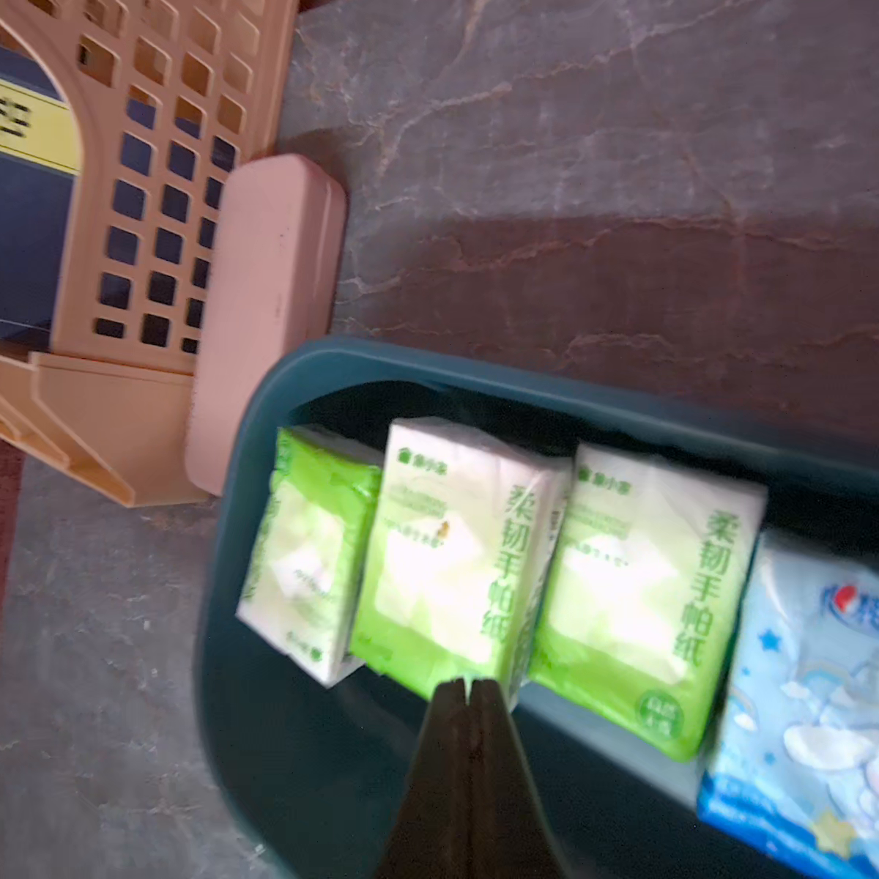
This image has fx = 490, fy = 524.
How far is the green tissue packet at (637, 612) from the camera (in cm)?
13.3
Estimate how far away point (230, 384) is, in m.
0.251
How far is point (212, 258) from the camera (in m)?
0.265
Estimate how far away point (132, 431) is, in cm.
25.1
